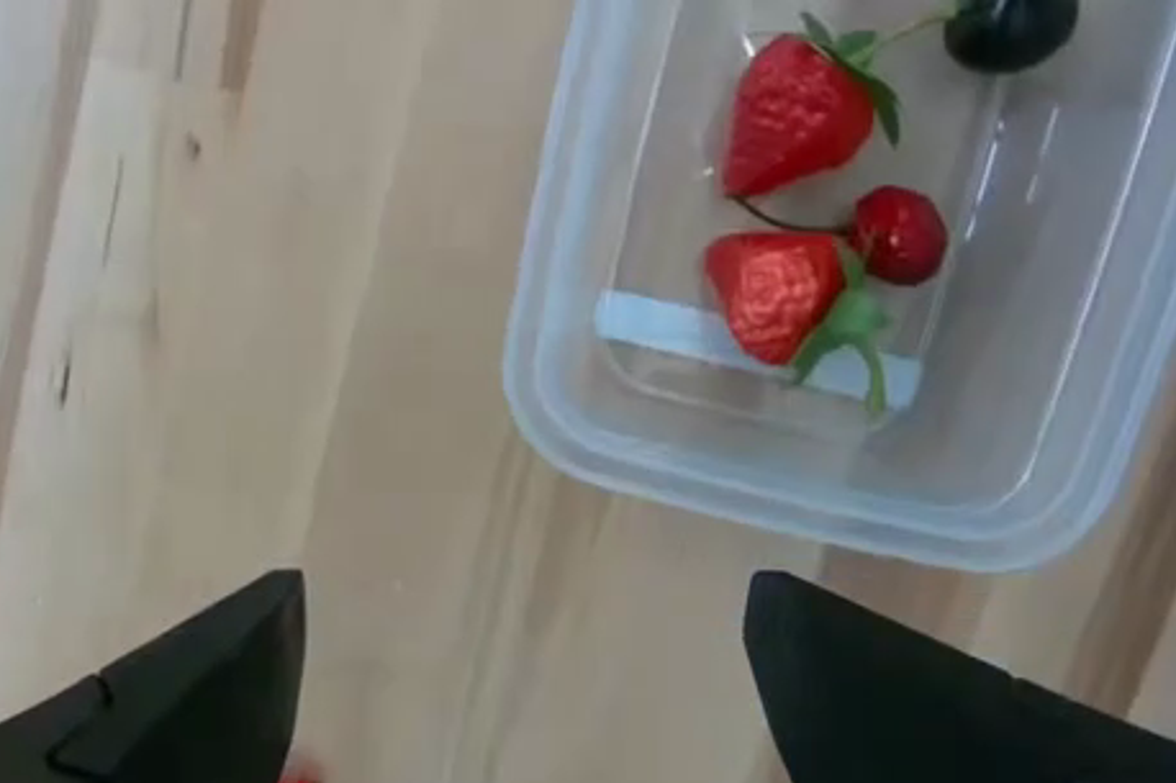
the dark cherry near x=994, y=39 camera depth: 18.4 cm.
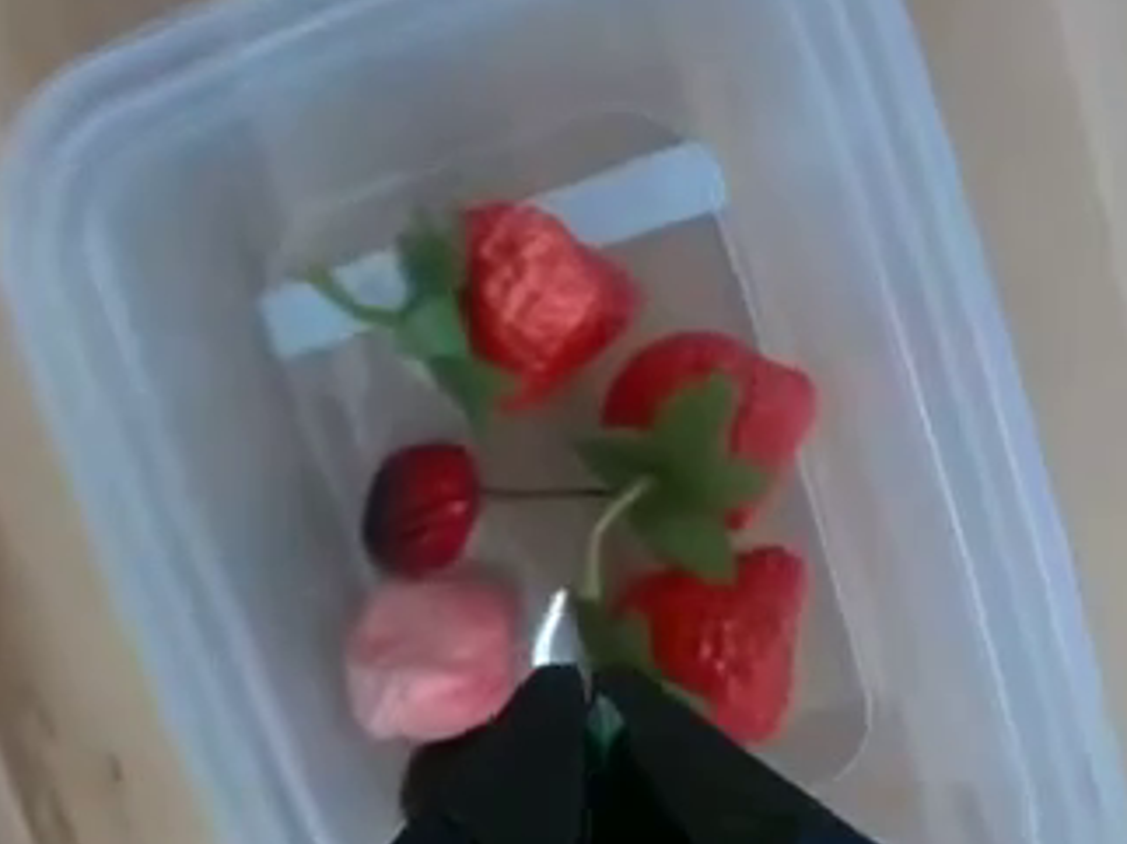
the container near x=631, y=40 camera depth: 19.1 cm.
